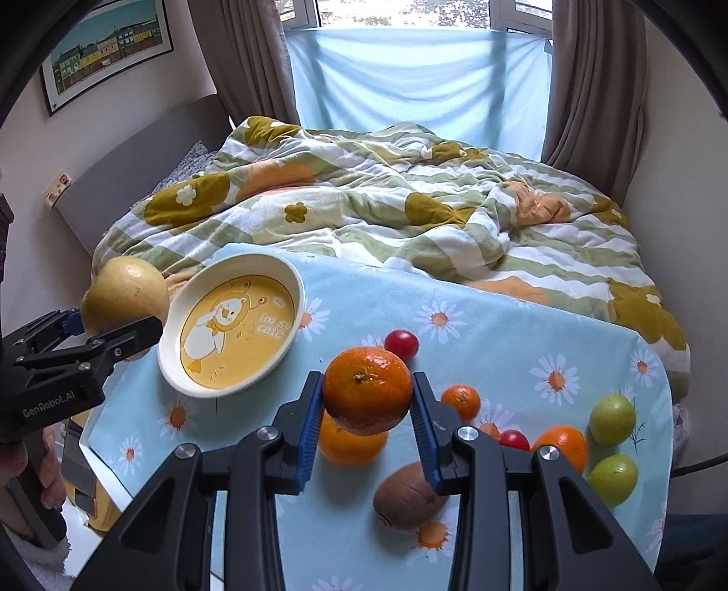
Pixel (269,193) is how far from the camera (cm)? 77.0 cm
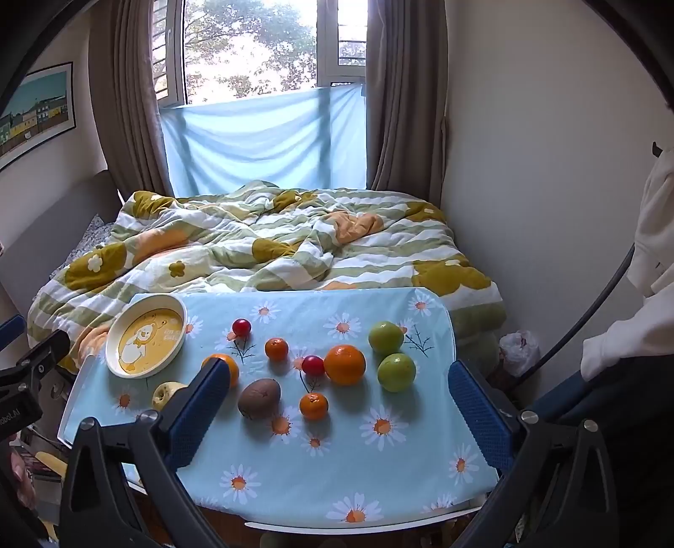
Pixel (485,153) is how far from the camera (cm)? 83.9 cm
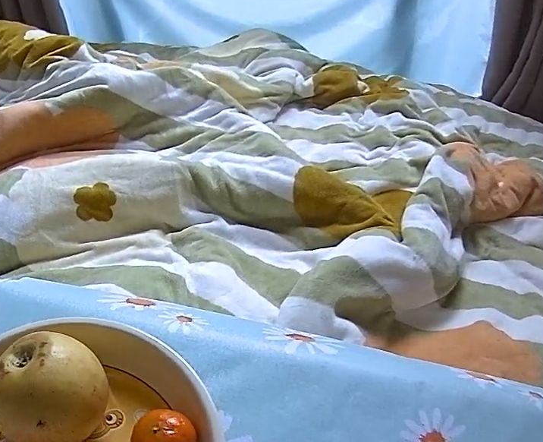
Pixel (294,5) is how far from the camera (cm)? 131.5 cm
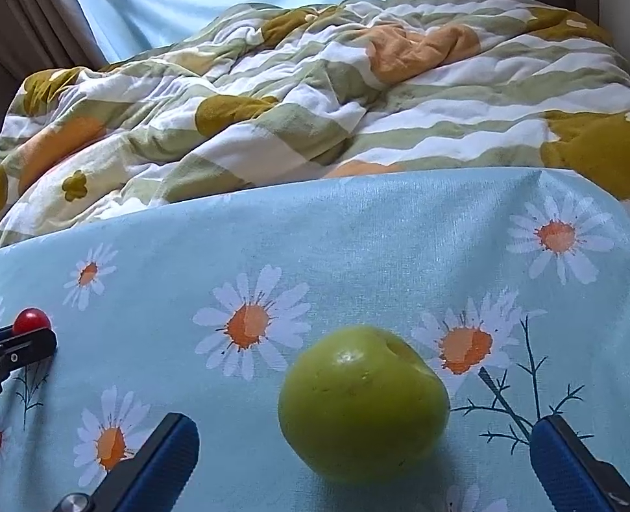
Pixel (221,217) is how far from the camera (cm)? 23.9 cm
